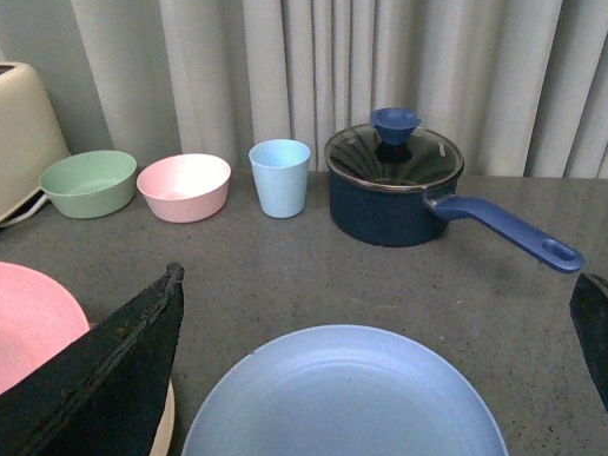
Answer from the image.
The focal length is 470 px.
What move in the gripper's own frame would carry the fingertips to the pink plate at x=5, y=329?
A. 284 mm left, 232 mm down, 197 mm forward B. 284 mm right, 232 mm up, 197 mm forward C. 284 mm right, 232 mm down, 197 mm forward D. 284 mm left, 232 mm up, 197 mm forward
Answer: A
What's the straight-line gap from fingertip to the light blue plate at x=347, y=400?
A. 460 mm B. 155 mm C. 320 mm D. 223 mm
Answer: C
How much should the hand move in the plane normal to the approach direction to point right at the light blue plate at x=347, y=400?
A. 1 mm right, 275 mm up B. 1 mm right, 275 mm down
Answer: B
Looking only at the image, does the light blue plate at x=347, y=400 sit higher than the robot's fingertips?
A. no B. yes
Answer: A
